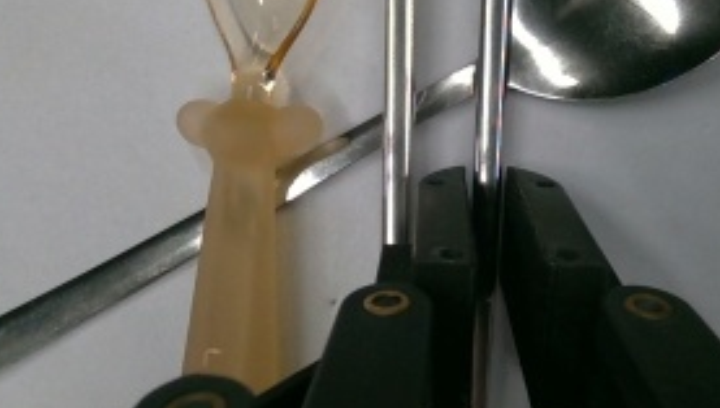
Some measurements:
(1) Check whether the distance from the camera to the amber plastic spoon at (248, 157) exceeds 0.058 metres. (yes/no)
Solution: yes
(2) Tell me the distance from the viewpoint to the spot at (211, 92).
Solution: 0.114 metres or so.
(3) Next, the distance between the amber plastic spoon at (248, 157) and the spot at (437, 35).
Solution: It comes to 0.042 metres.
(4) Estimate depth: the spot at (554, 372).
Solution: Around 0.073 metres.
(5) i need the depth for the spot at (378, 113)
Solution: Approximately 0.109 metres.
